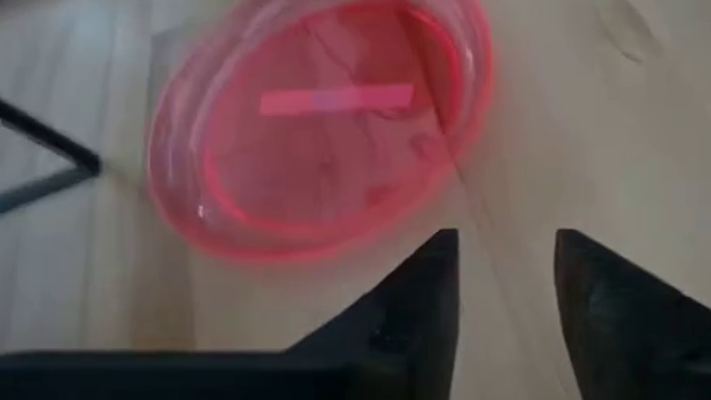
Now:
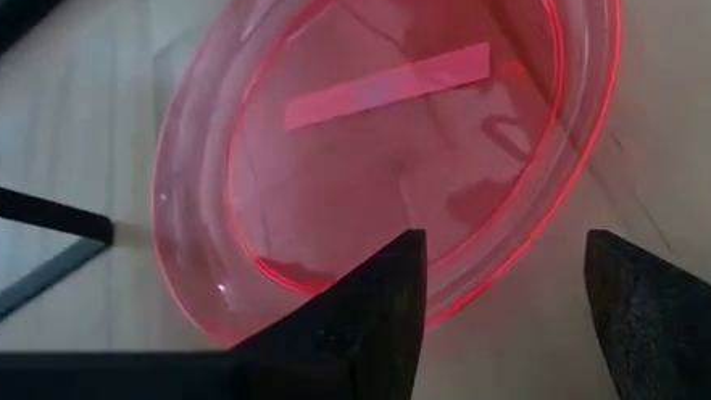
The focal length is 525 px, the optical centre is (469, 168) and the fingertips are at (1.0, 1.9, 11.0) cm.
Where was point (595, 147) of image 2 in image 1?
[467, 168]
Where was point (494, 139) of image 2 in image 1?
[402, 150]
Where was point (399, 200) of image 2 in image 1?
[331, 177]
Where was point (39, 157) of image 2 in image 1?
[29, 95]
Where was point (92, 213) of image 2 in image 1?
[85, 148]
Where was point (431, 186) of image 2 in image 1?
[356, 173]
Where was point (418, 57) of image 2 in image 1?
[363, 83]
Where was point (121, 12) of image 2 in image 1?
out of view
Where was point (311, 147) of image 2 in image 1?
[275, 129]
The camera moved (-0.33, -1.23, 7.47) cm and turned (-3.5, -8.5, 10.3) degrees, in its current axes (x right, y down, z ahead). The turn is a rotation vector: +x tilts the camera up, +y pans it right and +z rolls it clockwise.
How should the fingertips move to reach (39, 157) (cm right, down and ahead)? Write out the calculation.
Same point in image 1: (29, 95)
Lens distortion: small
Without the rotation = (29, 95) rotated by (3.5, 8.5, -10.3) degrees = (138, 137)
Disparity in x = 138 - 39 = 99 px
Pixels from centre = 138 - 469 = -331 px
Depth = (focal length * move right - pixels from centre * move ahead) / disparity = (525 * (-0.33) - (-331) * 7.47) / 99 = (-173.25 - (-2472.57)) / 99 = 2299.32 / 99 = 23.2 cm
Right of the camera ≈ -19.3 cm
Down from the camera ≈ -0.5 cm
From the fingertips = (right, down, depth) - fingertips = (-19.3, -0.5, 23.2) - (1.0, 1.9, 11.0) = (-20.3, -2.4, 12.2) cm
Between the fingers? no
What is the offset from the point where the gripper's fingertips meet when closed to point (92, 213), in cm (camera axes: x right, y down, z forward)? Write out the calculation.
Same point in image 1: (85, 148)
Lens distortion: small
Without the rotation = (85, 148) rotated by (3.5, 8.5, -10.3) degrees = (193, 176)
Disparity in x = 193 - 92 = 101 px
Pixels from centre = 193 - 469 = -276 px
Depth = (focal length * move right - pixels from centre * move ahead) / disparity = (525 * (-0.33) - (-276) * 7.47) / 101 = (-173.25 - (-2061.72)) / 101 = 1888.47 / 101 = 18.7 cm
Right of the camera ≈ -13.6 cm
Down from the camera ≈ 1.6 cm
From the fingertips = (right, down, depth) - fingertips = (-13.6, 1.6, 18.7) - (1.0, 1.9, 11.0) = (-14.6, -0.3, 7.7) cm
Between the fingers? no
